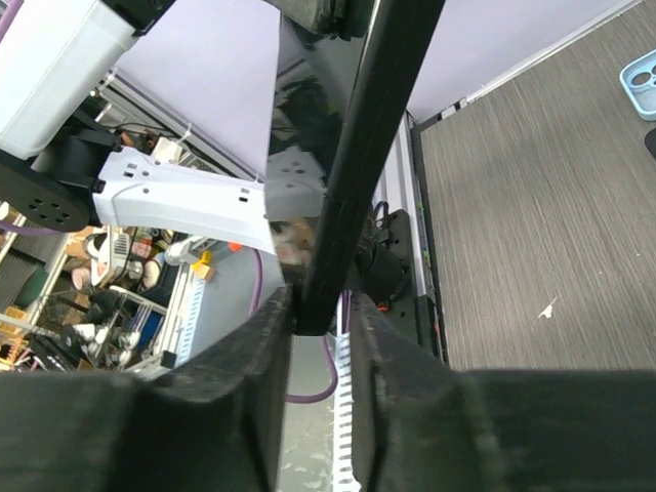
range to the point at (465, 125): 576 mm
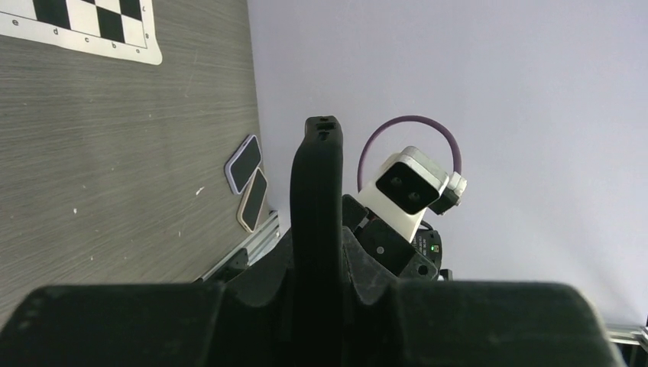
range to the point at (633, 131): 700 mm
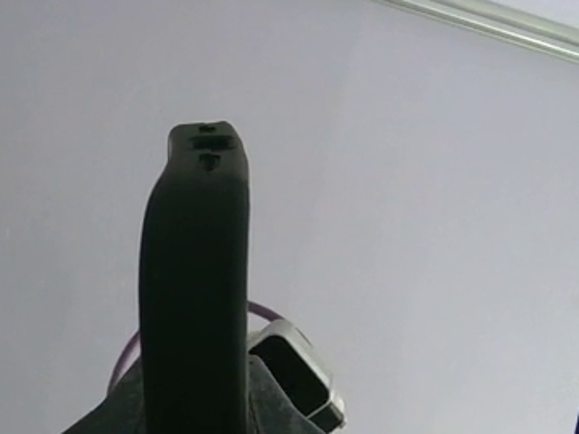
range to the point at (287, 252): 895 mm
